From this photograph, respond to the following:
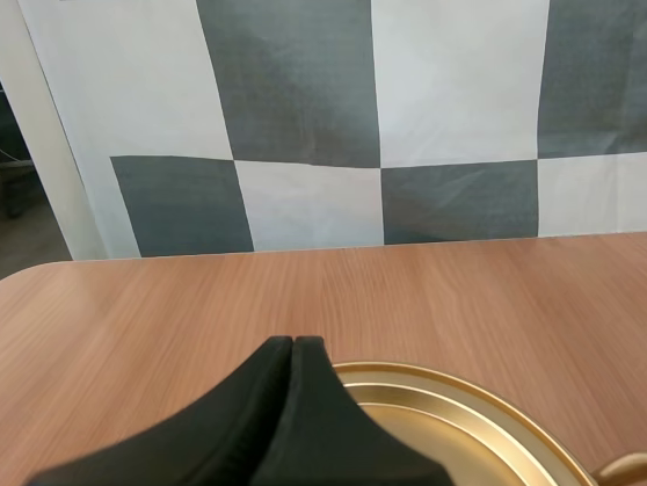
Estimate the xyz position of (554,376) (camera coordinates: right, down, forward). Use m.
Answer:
(0.152, 0.088, 0.289)

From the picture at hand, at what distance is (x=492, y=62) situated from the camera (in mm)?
407

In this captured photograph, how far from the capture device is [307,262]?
1.449 feet

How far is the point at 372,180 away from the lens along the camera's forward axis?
0.45 meters

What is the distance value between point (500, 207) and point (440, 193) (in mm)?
63

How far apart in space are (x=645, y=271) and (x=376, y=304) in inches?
9.39

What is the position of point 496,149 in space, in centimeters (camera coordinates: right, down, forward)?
(16.9, -9.2, 43.2)

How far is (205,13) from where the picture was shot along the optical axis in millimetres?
407

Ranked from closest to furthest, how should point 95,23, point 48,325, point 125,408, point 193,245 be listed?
point 125,408
point 48,325
point 95,23
point 193,245

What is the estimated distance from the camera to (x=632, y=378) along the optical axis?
281mm

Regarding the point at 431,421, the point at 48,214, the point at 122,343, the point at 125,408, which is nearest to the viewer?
the point at 431,421

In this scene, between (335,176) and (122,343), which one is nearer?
(122,343)

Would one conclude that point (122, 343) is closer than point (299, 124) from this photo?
Yes

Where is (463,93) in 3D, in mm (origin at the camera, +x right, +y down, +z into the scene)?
(132, -141, 418)

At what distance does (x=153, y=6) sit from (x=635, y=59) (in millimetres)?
444

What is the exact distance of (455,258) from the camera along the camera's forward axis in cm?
42.5

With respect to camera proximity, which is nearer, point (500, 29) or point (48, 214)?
point (500, 29)

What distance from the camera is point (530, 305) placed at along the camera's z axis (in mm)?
354

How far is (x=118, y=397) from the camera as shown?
314 mm

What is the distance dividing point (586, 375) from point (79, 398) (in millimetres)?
342

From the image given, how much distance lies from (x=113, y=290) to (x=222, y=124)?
191 millimetres

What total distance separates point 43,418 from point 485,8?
470mm

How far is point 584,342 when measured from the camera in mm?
313
